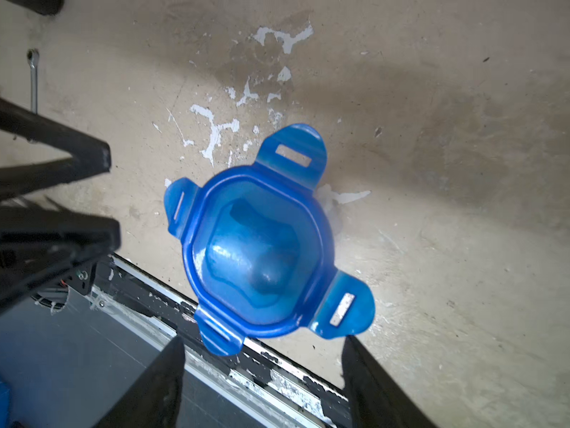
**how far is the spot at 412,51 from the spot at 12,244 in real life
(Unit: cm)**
29.0

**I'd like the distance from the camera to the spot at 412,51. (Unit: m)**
0.226

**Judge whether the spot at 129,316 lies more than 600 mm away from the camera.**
no

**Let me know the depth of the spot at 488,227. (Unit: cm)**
22.6

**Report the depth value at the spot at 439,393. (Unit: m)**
0.250

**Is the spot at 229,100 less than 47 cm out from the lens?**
yes

